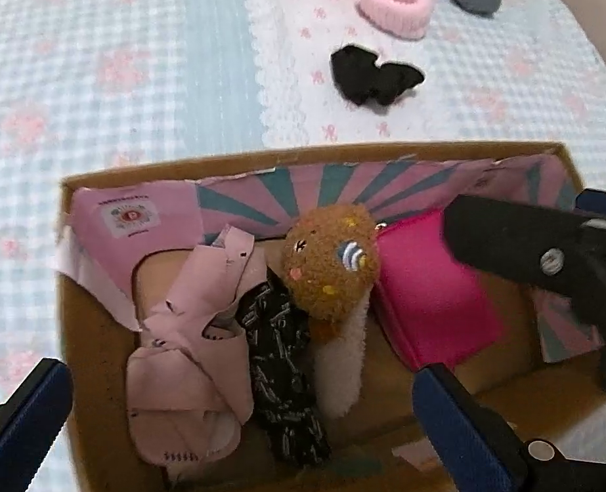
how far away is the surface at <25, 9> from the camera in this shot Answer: Roughly 33.8 cm.
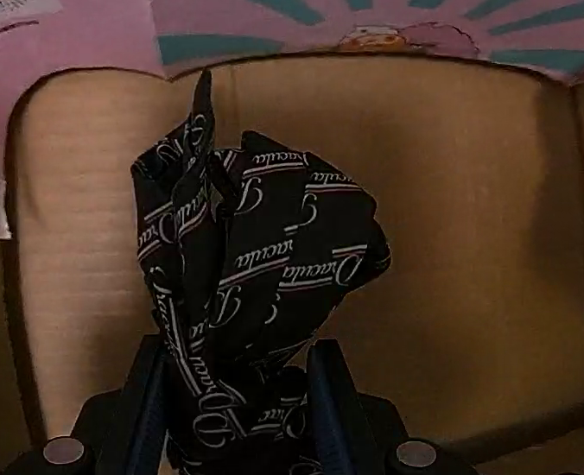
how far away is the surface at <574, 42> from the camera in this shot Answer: Roughly 15.0 cm.
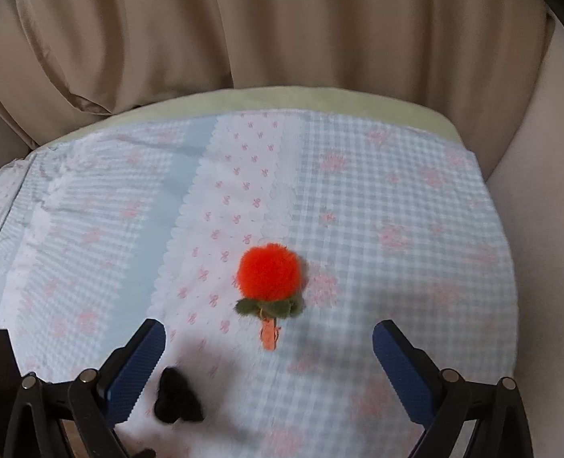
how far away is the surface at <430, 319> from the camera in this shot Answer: Roughly 24.6 cm.
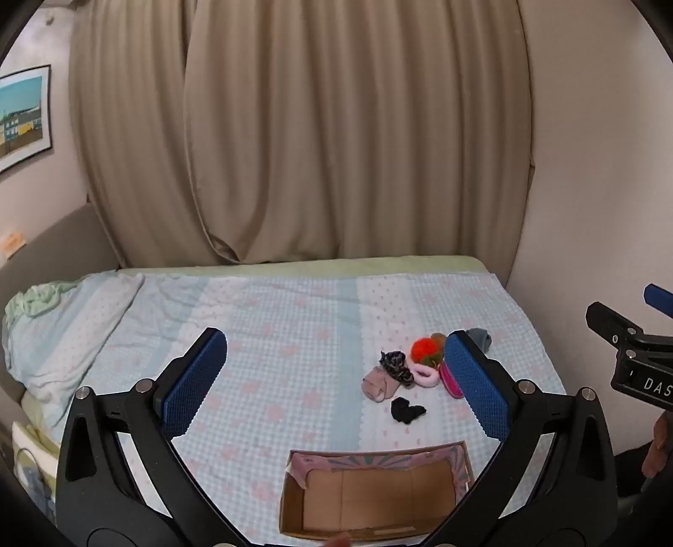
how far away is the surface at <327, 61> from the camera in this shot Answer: Roughly 69.3 cm.
